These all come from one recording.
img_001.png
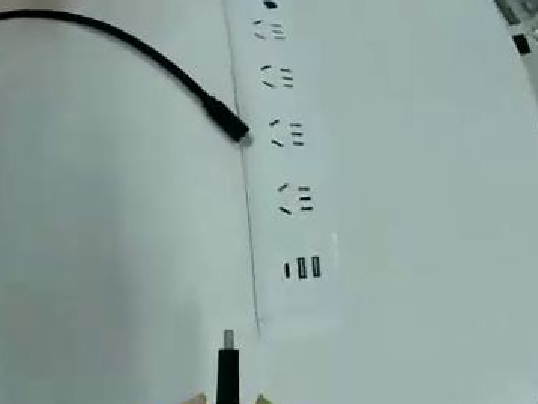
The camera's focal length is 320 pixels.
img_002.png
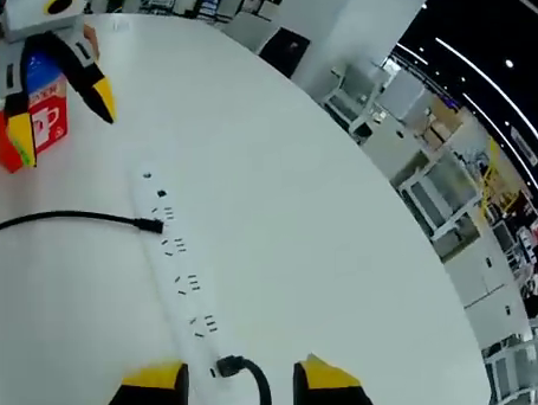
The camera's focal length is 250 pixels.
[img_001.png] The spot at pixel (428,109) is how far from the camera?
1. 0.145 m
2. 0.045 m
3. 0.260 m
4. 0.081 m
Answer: 3. 0.260 m
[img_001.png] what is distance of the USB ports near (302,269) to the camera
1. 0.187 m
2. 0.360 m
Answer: 1. 0.187 m
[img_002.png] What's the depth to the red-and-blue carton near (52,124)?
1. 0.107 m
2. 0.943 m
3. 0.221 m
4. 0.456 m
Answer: 3. 0.221 m
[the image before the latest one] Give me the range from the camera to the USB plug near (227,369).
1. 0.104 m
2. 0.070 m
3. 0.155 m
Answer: 1. 0.104 m
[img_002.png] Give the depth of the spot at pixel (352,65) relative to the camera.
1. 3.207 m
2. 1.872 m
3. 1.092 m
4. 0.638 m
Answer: 2. 1.872 m
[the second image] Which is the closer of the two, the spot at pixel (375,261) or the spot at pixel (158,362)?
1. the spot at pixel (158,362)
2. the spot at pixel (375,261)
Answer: 1. the spot at pixel (158,362)
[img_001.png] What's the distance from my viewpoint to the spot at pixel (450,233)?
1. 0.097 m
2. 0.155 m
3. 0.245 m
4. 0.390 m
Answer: 3. 0.245 m
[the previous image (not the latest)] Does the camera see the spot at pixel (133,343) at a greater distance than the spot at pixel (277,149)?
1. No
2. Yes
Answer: 1. No
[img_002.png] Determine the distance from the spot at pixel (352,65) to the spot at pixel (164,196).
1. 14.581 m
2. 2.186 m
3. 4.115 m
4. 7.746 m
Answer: 2. 2.186 m
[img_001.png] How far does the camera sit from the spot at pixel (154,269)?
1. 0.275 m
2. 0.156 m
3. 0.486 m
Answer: 2. 0.156 m
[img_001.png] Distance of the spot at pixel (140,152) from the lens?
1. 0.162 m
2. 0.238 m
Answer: 1. 0.162 m
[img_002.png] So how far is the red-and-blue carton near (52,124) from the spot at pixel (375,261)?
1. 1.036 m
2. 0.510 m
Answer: 2. 0.510 m
